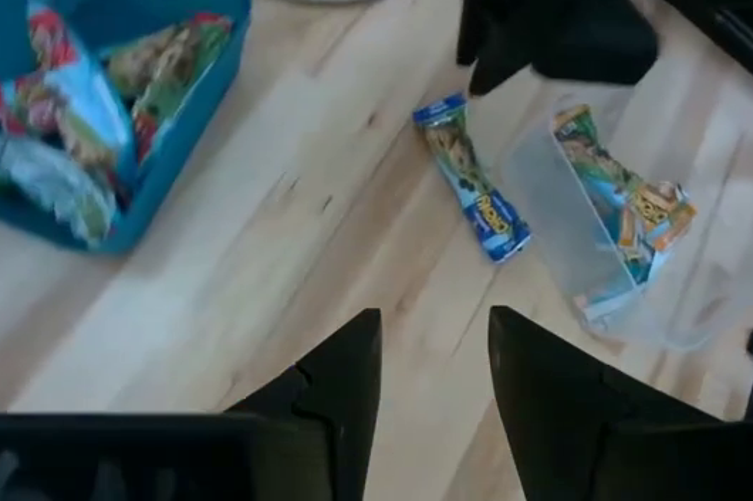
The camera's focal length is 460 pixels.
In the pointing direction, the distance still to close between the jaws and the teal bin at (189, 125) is 19.0 cm.
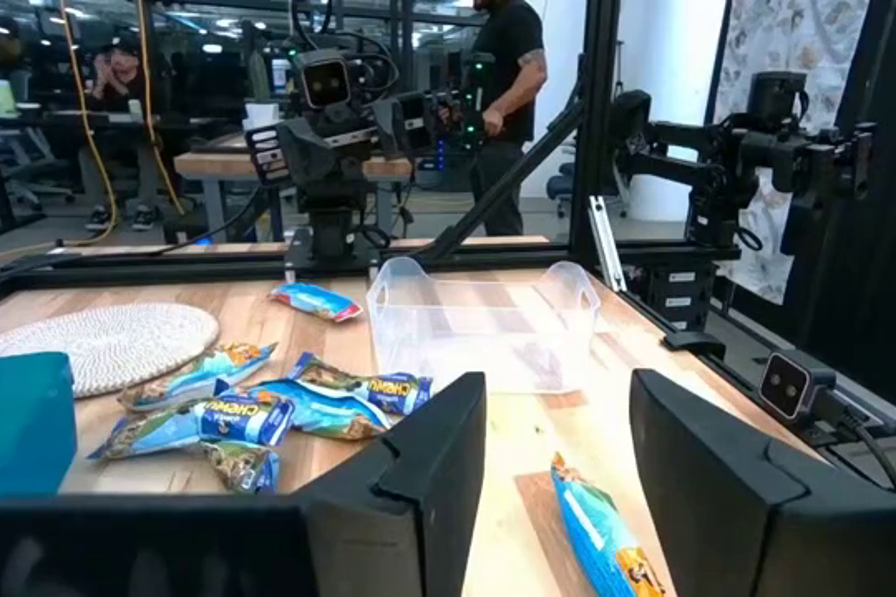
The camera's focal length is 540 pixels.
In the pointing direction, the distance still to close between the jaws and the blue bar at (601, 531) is 13.0 cm.
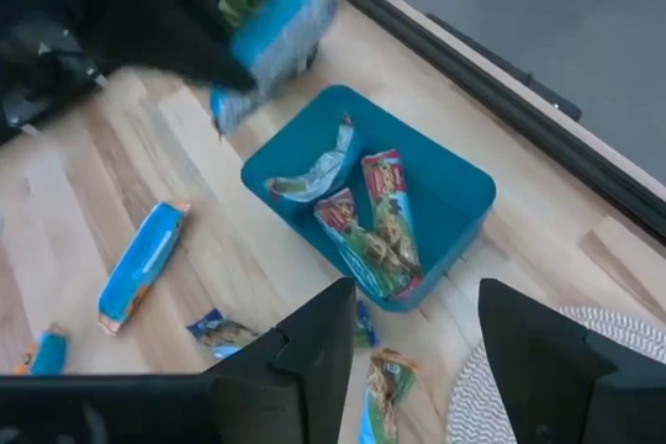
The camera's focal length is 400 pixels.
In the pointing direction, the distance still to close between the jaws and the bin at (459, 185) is 22.8 cm.
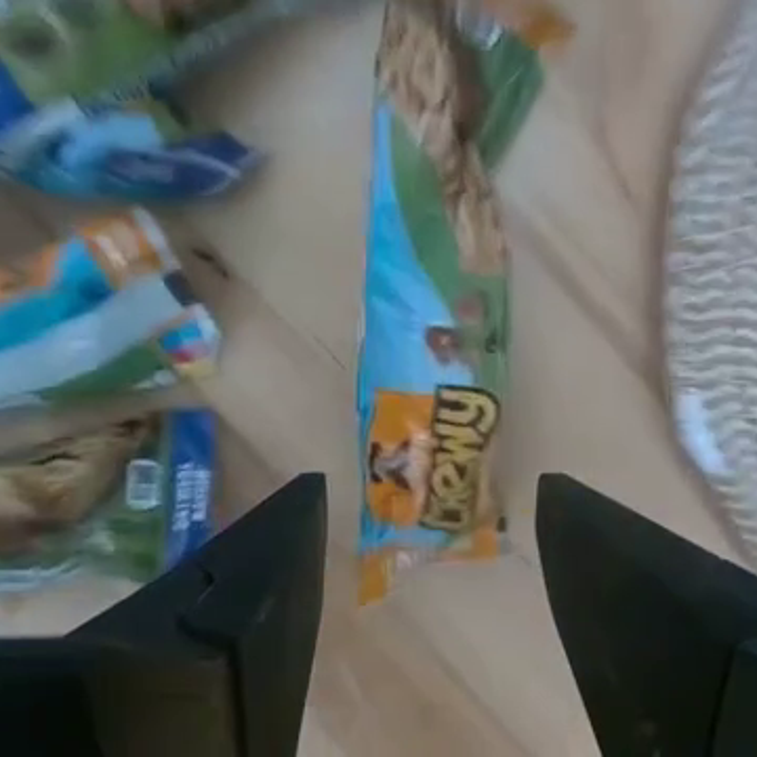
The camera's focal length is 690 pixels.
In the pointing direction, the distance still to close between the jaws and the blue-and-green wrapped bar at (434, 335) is 2.9 cm.
